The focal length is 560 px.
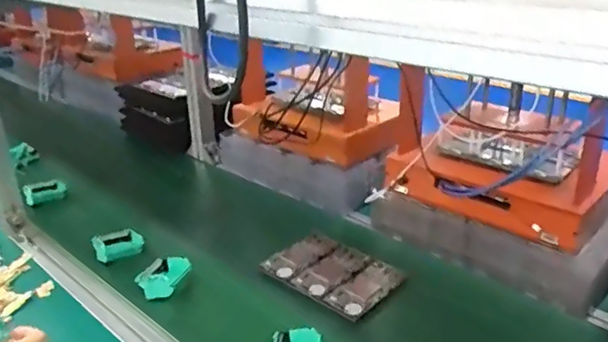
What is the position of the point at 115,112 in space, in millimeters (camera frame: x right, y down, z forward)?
(-573, -176, 1687)

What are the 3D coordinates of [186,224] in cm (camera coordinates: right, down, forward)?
(-31.0, 14.1, 146.1)

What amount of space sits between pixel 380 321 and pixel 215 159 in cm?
70.5

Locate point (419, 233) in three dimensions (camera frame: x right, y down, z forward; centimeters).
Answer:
(20.1, 10.8, 96.6)

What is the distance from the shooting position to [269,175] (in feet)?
3.953

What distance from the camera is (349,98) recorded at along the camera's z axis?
1059 millimetres

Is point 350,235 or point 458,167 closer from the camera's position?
point 458,167

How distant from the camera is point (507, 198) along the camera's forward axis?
82.6 cm

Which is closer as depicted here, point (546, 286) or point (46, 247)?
point (546, 286)

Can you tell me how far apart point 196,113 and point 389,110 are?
1.457ft

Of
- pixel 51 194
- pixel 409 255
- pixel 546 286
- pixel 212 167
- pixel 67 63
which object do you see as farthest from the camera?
pixel 67 63

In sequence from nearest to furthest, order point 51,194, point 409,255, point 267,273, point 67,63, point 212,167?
point 267,273 → point 409,255 → point 51,194 → point 212,167 → point 67,63

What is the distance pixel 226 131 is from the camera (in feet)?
4.274

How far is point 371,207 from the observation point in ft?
3.342

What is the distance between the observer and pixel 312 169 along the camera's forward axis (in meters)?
1.119

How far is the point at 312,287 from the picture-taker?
86.7 centimetres

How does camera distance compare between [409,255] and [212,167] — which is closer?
[409,255]

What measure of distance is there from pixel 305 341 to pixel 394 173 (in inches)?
14.12

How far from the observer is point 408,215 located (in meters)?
0.969

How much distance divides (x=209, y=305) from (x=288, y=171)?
375 mm

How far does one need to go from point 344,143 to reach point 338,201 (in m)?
0.137

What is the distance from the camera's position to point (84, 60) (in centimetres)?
168.7

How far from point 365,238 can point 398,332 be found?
0.337 m
